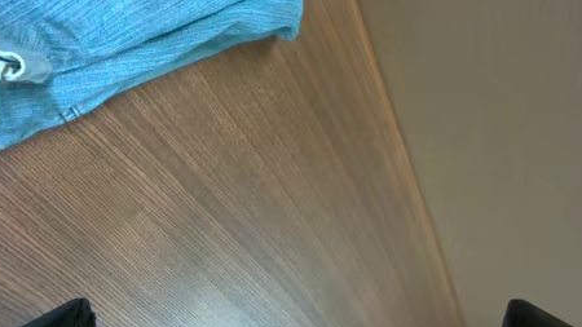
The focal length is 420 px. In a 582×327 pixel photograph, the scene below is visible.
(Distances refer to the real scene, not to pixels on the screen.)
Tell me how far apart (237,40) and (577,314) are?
0.542 meters

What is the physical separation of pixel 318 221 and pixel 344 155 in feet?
0.251

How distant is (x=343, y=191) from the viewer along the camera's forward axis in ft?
1.526

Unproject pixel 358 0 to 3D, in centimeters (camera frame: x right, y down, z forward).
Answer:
(6.8, -16.3, 42.1)

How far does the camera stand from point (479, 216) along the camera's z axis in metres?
0.522

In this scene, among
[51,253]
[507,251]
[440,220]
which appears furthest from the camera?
[440,220]

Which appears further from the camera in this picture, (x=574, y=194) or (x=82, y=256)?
(x=574, y=194)

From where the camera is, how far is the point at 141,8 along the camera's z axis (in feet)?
0.751

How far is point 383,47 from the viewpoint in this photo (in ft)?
1.443

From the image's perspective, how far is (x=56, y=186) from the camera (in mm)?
277

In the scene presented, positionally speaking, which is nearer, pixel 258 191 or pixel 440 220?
pixel 258 191

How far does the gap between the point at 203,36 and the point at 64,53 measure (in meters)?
0.076

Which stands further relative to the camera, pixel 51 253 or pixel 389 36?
pixel 389 36

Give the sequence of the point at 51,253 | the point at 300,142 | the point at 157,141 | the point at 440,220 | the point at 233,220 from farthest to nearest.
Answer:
1. the point at 440,220
2. the point at 300,142
3. the point at 233,220
4. the point at 157,141
5. the point at 51,253

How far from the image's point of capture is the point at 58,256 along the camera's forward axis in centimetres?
28.7

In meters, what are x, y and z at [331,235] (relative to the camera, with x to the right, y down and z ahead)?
(0.046, 0.081, 0.467)

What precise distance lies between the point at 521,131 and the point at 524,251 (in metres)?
0.196

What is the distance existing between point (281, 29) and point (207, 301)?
242mm

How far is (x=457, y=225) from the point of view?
0.568 m

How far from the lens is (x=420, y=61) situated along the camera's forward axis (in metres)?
0.418

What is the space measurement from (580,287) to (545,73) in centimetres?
29.7

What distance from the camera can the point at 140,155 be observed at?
0.309 meters

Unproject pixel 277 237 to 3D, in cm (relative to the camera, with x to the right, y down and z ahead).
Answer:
(-1.3, 7.3, 41.4)
